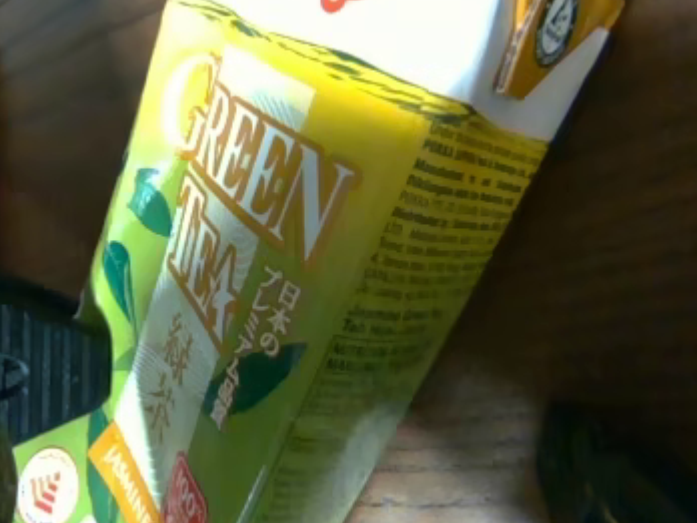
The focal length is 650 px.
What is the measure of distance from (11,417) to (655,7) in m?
0.120

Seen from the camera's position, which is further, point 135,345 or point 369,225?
point 135,345

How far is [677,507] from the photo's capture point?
0.071 meters

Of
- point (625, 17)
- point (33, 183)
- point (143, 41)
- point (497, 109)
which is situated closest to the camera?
point (497, 109)

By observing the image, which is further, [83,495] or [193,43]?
[83,495]

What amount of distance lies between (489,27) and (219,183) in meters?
0.042

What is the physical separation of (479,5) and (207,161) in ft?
0.143

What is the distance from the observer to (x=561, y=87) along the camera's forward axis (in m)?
0.086

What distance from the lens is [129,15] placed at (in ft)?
0.500

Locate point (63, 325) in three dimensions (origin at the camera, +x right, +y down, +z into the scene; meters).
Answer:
(-0.051, 0.012, 0.112)

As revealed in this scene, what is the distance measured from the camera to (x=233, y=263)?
9.0 cm

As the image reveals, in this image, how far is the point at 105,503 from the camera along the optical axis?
4.34 inches

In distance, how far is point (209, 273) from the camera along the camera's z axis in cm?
9.3

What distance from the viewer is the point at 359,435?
3.83 inches

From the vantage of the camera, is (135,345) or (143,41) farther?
(143,41)

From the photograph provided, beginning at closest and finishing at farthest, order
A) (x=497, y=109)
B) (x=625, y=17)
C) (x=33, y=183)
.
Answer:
(x=497, y=109), (x=625, y=17), (x=33, y=183)

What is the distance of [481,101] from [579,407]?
0.046 m

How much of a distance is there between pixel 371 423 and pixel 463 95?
2.01 inches

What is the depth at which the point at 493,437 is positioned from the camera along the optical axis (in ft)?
0.354

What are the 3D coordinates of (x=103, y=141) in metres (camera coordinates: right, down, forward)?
(-0.062, -0.031, 0.158)

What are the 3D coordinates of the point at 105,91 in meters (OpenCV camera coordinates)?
(-0.062, -0.043, 0.157)

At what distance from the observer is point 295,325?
0.275ft

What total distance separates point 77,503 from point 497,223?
0.089 meters
